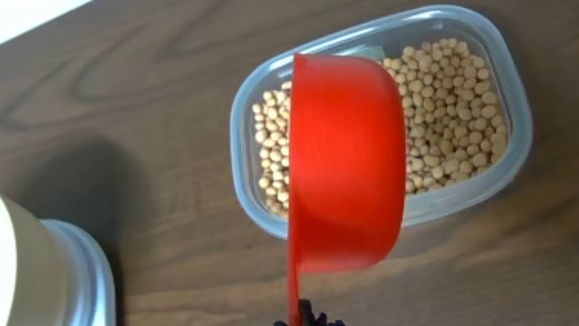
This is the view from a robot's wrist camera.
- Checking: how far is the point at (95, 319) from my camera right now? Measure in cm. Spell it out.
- thirty-four centimetres
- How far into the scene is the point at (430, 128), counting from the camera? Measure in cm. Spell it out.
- twenty-eight centimetres
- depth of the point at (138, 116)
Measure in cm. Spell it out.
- forty-three centimetres
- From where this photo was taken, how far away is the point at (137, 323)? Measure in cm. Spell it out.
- thirty-six centimetres
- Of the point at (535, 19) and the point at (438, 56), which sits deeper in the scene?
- the point at (535, 19)
